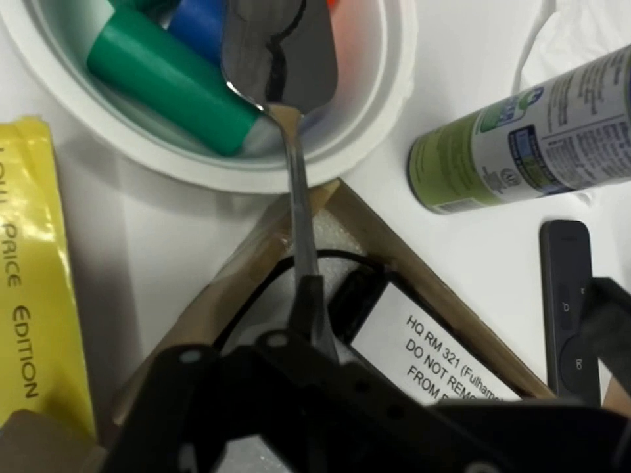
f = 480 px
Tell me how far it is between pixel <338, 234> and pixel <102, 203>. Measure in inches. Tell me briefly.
Approximately 3.9in.
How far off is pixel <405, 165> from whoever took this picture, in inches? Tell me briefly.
The depth is 10.7in.
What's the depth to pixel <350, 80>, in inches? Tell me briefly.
Approximately 8.3in.
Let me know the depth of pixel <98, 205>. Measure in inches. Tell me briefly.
Somewhere near 8.1in.
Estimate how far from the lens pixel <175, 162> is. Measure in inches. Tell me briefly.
It's 6.0in away.
